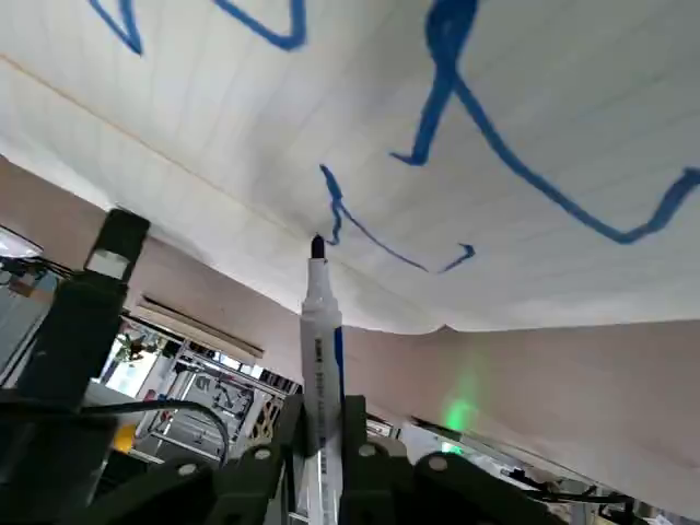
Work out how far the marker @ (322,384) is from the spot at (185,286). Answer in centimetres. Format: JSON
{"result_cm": 32.8}

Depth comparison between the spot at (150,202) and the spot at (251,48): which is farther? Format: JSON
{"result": "spot at (150,202)"}

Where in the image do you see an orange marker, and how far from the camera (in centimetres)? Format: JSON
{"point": null, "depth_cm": null}

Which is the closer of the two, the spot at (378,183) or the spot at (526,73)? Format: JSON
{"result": "spot at (526,73)"}

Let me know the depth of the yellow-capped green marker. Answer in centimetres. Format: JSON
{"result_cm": null}

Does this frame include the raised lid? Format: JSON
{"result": false}

